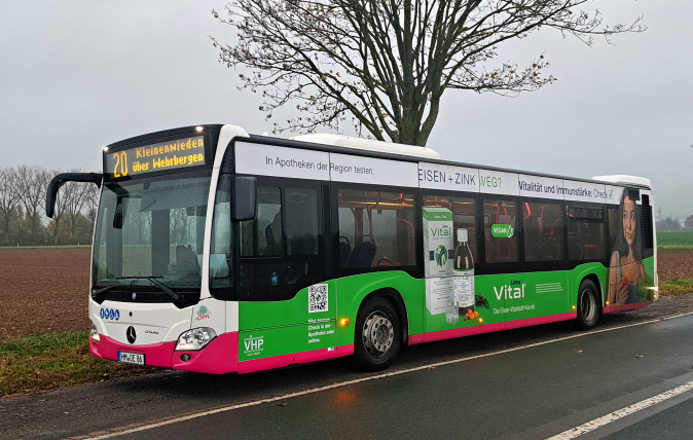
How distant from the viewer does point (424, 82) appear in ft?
51.5

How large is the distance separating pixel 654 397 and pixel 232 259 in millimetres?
4483

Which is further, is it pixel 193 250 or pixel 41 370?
pixel 41 370

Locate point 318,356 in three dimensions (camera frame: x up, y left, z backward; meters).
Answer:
(-1.60, 0.34, -8.27)

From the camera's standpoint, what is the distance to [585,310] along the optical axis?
43.7 feet

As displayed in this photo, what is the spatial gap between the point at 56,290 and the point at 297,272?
2299 cm

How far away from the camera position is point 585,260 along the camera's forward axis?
1331 cm

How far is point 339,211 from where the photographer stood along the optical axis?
868 centimetres

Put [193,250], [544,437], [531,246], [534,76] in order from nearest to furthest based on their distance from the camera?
[544,437]
[193,250]
[531,246]
[534,76]

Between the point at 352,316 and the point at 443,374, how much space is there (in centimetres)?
135

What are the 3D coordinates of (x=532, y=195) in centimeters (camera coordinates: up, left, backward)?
(42, -320, -1213)

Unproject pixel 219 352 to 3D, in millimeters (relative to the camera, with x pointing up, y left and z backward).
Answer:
(-1378, 1331, -7301)

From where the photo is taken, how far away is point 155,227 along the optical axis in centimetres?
774

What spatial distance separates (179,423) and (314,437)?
1383 millimetres

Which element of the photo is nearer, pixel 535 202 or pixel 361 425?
pixel 361 425

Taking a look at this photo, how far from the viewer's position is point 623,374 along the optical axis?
843 centimetres

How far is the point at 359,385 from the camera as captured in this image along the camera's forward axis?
26.8 feet

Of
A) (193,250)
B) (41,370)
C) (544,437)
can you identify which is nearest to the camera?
(544,437)

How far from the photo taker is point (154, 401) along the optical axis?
7353mm

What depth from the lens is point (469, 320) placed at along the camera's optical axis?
34.6 ft

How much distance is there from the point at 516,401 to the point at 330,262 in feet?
8.71

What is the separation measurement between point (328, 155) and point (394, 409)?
3319mm

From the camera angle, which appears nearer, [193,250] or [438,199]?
[193,250]
